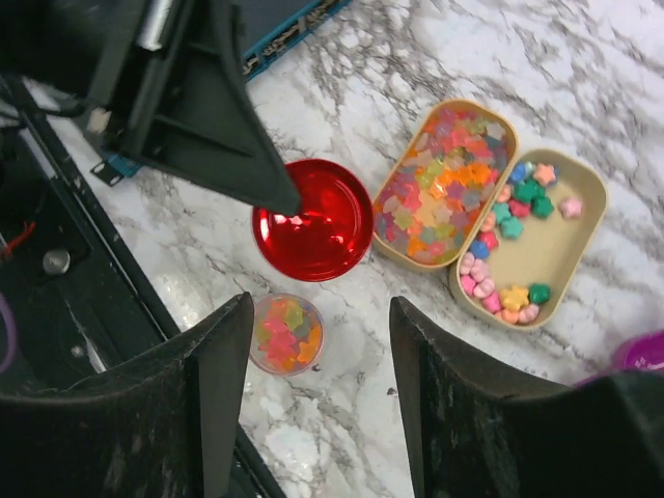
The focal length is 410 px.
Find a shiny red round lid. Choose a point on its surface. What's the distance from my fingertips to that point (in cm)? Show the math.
Where the fingertips would meet: pixel (319, 305), depth ≈ 14.9 cm
Shiny red round lid: pixel (312, 246), depth ≈ 22.0 cm
Ahead = object depth - fingertip depth = 22.0 - 14.9 = 7.1 cm
Right of the fingertips ≈ -0.6 cm
Down from the fingertips ≈ -2.2 cm
Total distance = √(ahead² + right² + down²) = √(7.1² + (-0.6)² + (-2.2)²) = 7.5 cm
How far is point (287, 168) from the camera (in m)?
0.21
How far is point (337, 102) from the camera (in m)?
0.49
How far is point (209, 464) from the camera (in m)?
0.10
